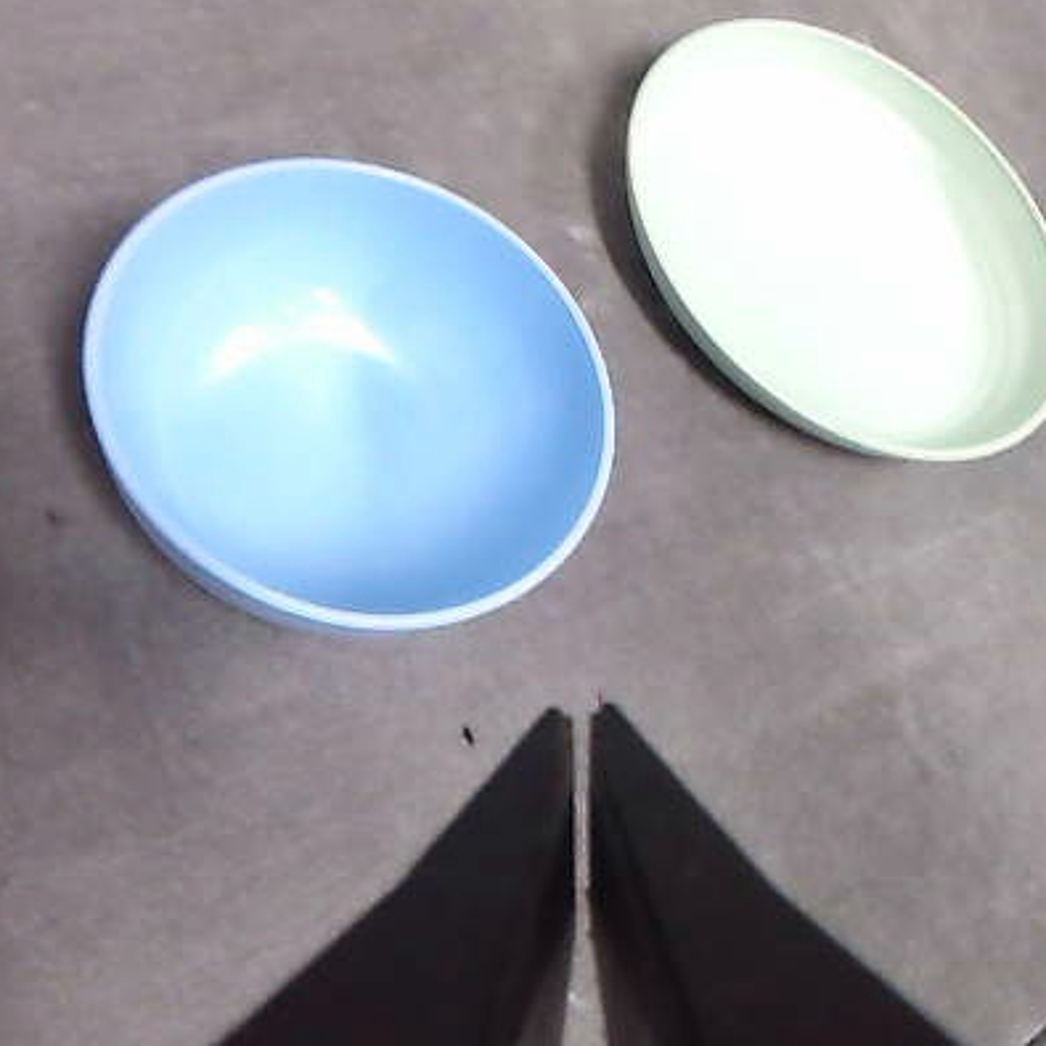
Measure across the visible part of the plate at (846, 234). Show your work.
True span ≈ 20.2 cm
Edge pixels: (657, 57), (1033, 433)
Span in the image = √((1033 − 657)² + (433 − 57)²) = 532 px
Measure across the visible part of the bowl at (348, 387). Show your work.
True span ≈ 14.0 cm
Edge pixels: (86, 395), (610, 395)
Span in the image = 610 − 86 = 524 px
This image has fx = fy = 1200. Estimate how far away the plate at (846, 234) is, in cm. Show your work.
Depth = focal length × true span / span in the image = 1200 × 20.2 / 532 = 45.6 cm
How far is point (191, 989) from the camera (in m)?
0.281
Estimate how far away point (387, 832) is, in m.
0.316
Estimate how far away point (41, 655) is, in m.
0.300
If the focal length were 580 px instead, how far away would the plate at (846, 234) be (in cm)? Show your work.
Depth = focal length × true span / span in the image = 580 × 20.2 / 532 = 22.0 cm
